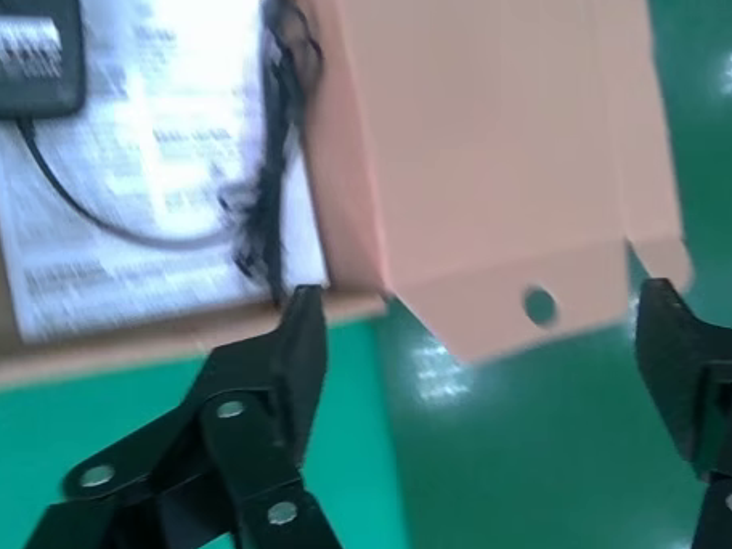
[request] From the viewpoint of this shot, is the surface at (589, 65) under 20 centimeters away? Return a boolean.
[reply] false
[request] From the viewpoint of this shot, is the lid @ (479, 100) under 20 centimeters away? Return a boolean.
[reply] false
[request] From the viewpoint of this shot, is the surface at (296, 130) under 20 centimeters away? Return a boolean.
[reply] false
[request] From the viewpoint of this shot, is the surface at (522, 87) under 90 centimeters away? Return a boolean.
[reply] true
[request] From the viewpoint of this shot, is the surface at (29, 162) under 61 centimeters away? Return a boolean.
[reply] true
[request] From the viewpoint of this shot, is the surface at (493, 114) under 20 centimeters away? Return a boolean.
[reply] false
